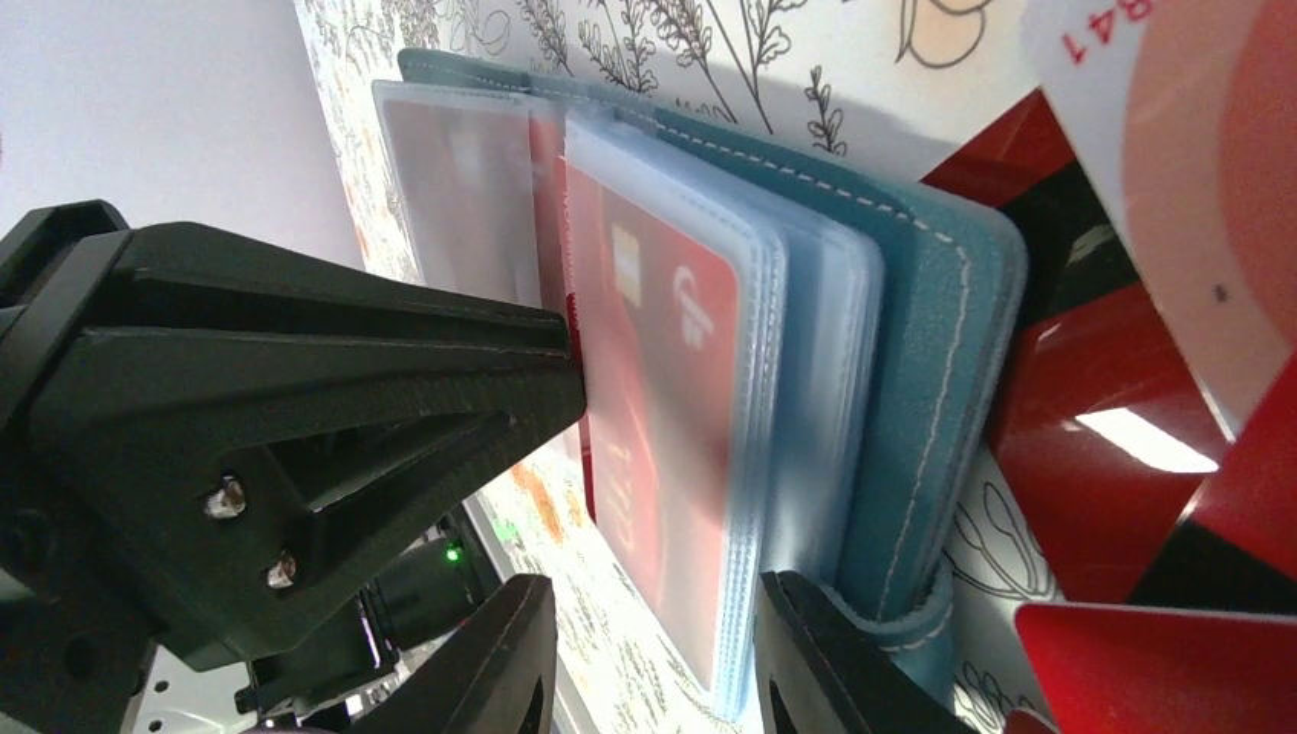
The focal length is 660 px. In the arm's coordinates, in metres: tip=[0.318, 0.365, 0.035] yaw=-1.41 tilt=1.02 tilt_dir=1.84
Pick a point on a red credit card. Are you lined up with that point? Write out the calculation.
Red credit card: at (655, 286)
Going straight down, the gripper lands at: (716, 580)
Offset right in the picture ≈ -0.015 m
Offset up in the picture ≈ 0.042 m
Picture right, in the arm's axes = (cos(yaw), sin(yaw)) = (cos(-1.41), sin(-1.41)) = (0.160, -0.987)
Picture up, in the arm's axes = (-sin(yaw), cos(yaw)) = (0.987, 0.160)
Move = offset right × picture right + offset up × picture up = -0.015 × (0.160, -0.987) + 0.042 × (0.987, 0.160) = (0.039, 0.022) m
Goal = tip + move = (0.318, 0.365) + (0.039, 0.022) = (0.357, 0.387) m
Distance to move = √(0.039² + 0.022²) = 0.045 m
Lined up (within 0.02 m)? 0.045 ≥ 0.02, so no
